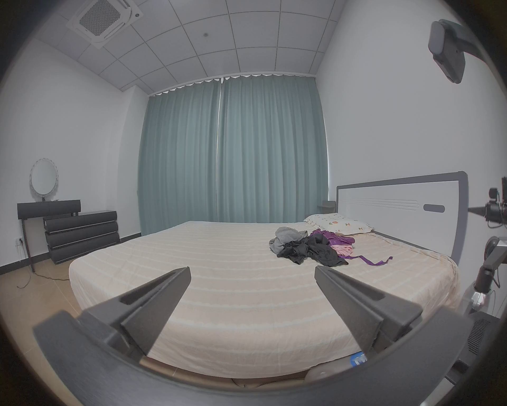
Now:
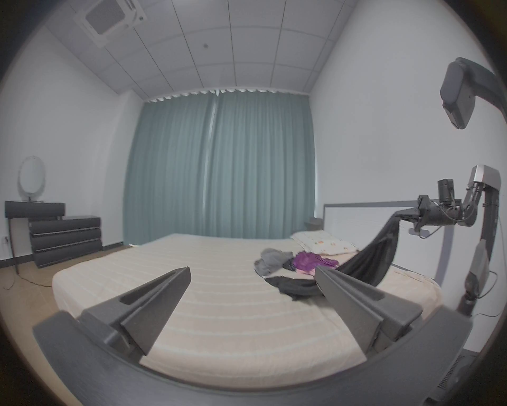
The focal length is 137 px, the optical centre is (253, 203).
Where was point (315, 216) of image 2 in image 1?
[328, 198]
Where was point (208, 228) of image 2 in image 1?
[222, 214]
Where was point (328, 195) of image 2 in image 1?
[340, 176]
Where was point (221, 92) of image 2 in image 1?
[225, 79]
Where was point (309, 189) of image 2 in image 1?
[321, 172]
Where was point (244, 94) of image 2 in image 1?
[249, 80]
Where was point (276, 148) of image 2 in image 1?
[285, 131]
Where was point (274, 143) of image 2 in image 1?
[283, 127]
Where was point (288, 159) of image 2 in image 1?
[298, 142]
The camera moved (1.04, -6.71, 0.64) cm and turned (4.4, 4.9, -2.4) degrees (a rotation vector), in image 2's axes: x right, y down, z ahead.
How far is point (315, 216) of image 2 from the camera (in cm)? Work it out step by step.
In image 1: (328, 198)
Lens distortion: too large to triangulate
Estimated depth ≈ 200.7 cm
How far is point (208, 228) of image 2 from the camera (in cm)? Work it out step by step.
In image 1: (222, 214)
Lens distortion: small
With the camera's turn undone = (222, 214) rotated by (-4.4, -4.9, 2.4) degrees = (208, 223)
Disparity in y = 223 − 228 = -5 px, too small to triangulate
Estimated depth ≈ 196.4 cm
